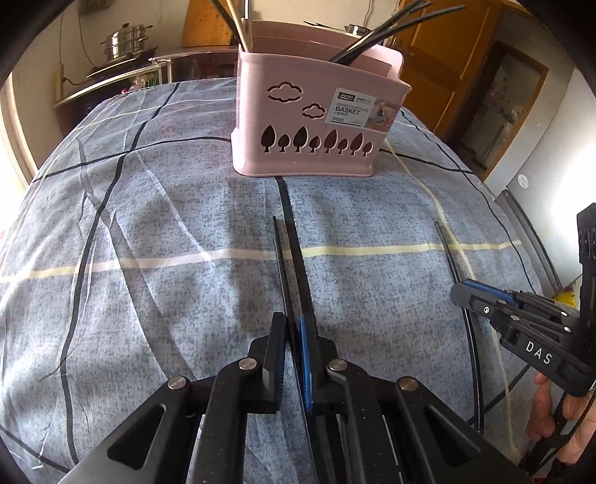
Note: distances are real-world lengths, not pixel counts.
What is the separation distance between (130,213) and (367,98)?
0.212 metres

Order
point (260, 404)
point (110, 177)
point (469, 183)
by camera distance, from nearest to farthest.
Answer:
point (260, 404)
point (110, 177)
point (469, 183)

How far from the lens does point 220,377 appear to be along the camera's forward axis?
0.228ft

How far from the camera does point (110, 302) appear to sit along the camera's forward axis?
10.9 centimetres

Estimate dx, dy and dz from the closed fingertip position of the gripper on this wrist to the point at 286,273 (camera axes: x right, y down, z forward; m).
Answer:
(-0.005, -0.027, 0.013)

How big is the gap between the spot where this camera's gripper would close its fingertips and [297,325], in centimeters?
0.5

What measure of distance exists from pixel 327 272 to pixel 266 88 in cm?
13.9

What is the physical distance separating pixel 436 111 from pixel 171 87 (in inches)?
66.91

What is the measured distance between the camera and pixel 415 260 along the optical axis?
0.170 m

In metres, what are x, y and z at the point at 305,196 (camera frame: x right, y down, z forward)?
(0.008, -0.053, 0.183)

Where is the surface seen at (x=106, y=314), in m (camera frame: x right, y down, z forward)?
(-0.118, 0.033, 0.104)

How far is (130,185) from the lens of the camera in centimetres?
16.0

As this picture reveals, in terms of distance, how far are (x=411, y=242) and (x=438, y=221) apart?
0.198ft

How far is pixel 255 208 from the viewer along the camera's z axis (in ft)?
0.548

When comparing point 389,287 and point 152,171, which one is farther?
point 152,171

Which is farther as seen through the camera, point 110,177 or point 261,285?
point 110,177

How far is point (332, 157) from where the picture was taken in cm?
20.0

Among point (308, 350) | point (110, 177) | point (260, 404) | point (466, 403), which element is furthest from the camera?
point (110, 177)

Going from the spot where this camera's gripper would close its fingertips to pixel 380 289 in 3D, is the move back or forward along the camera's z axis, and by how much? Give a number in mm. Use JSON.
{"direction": "forward", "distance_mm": 20}

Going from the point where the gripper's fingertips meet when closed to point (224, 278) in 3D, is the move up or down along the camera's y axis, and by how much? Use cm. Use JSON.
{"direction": "up", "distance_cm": 2.4}

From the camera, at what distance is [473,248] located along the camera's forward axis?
7.74 inches

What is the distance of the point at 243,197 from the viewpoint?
0.170 metres

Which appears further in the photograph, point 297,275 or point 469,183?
point 469,183

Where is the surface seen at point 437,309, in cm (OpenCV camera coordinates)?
(10.9, 3.7, 14.9)

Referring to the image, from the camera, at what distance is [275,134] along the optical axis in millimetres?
168

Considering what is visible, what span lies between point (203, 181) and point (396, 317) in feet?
0.594

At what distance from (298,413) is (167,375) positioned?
0.073 meters
